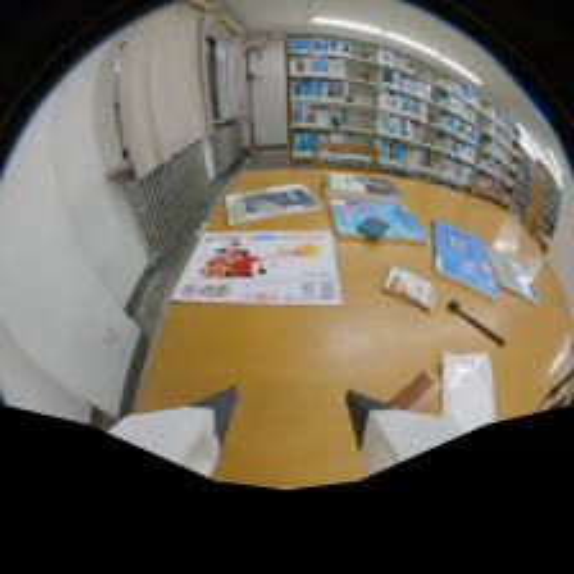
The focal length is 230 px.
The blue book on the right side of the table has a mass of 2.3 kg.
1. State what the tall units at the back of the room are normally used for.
Storing and displaying books
2. Nearer to camera: the wooden table at (295, 360), or the roast milk biscuit at (408, 288)?
The wooden table.
3. Find the distance between the point at (475, 321) and the camera.
Roughly 32.5 centimeters.
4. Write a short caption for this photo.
A two-jawed gripper reaches over a wooden table scattered with books and small items in a library.
5. What's the range from the camera to the blue book at (462, 254)?
Roughly 45.7 centimeters.
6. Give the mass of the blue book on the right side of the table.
The blue book on the right side of the table has a mass of 2.3 kg.
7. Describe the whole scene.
A wooden table holds several books, a printed sheet with figures in red, a small packet and a few other items, with gripper jaws at the near edge. Behind it, tall shelves full of books line the room. A pale curtain hangs by a window on the left.
